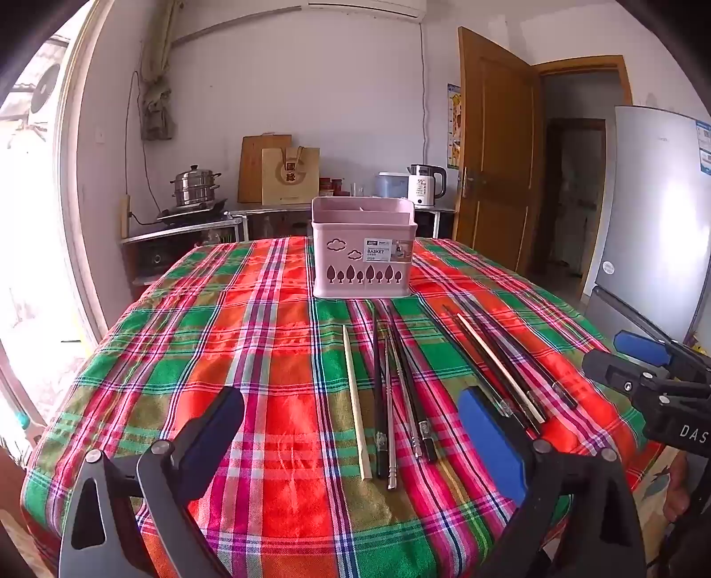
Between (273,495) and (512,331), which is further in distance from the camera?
(512,331)

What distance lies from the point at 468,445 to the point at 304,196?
4.732ft

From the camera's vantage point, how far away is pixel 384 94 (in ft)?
4.497

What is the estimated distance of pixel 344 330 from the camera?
1.043 feet

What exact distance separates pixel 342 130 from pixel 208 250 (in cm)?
133.5

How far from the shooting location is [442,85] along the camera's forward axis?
4.489 feet

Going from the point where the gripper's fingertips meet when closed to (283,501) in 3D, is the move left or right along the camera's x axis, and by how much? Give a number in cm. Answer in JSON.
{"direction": "left", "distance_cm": 4.3}

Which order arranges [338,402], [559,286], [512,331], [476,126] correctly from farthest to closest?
[559,286], [476,126], [512,331], [338,402]

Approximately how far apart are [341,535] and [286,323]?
25.4 centimetres

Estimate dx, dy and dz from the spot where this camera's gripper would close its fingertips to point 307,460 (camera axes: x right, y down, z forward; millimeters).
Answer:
(-31, 70, 39)

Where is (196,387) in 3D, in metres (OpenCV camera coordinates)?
(-0.146, 0.071, 0.219)

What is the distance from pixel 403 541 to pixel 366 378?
15.5 cm

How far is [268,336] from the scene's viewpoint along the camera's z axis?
304 millimetres

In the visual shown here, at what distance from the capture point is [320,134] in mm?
1449

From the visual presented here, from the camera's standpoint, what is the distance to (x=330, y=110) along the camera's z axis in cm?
138.1

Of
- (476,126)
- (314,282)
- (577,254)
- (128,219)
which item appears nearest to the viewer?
(314,282)

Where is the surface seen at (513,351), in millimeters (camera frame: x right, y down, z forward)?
(194, 48, 287)

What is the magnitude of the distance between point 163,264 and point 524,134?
2.388m

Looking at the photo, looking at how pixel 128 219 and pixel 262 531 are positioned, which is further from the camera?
pixel 128 219

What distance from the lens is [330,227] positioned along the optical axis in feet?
1.159

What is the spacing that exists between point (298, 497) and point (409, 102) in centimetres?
203.1

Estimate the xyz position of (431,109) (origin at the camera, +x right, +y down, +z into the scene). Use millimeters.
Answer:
(551, -1400, 1459)

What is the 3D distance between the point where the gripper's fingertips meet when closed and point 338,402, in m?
0.103

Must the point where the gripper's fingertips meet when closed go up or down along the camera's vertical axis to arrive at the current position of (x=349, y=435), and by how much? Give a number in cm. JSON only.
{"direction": "down", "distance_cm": 5.9}

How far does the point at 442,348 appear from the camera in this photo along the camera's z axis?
29.3cm

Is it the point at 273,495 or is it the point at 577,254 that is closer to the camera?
the point at 273,495

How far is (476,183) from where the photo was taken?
1.333m
